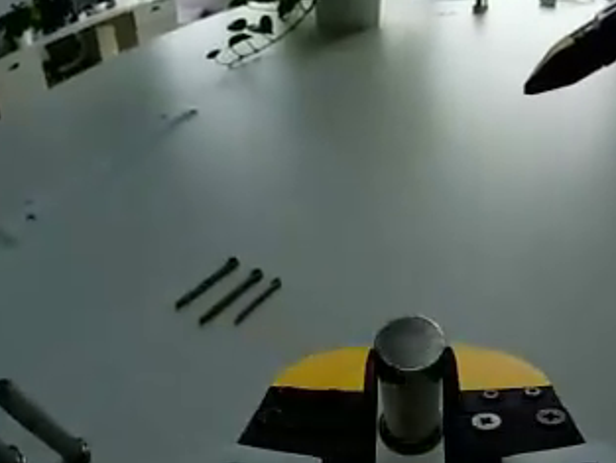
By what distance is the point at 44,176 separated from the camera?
1.461 feet

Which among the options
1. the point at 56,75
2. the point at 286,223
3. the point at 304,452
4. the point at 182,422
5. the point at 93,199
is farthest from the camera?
the point at 56,75

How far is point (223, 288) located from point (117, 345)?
81mm

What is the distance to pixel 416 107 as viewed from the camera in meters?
0.425

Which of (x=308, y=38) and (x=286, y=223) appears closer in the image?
(x=286, y=223)

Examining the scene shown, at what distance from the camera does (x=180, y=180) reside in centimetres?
37.9

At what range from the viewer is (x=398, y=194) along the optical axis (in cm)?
30.9

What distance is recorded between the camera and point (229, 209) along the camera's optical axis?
1.083ft

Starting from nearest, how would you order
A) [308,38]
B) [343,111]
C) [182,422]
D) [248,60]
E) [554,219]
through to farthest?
1. [182,422]
2. [554,219]
3. [343,111]
4. [248,60]
5. [308,38]

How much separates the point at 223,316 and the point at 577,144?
0.333 meters

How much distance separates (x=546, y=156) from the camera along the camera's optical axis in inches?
12.39

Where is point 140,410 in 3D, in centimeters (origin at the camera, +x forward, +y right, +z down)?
(19.9, -9.4, 9.8)

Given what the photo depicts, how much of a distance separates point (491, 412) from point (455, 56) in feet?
1.960

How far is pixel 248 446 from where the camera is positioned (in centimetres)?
7.3

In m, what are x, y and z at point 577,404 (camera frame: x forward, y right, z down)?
(0.155, 0.119, 0.088)

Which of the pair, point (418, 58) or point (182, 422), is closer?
point (182, 422)

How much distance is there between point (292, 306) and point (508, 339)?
0.400 ft

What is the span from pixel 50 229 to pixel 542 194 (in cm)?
43.6

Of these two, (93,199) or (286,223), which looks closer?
(286,223)

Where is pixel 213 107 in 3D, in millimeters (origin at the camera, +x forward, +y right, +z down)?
(516, -127, -154)

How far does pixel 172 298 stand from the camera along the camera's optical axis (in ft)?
0.862

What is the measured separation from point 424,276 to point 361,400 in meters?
0.163

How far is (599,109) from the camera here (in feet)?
1.202
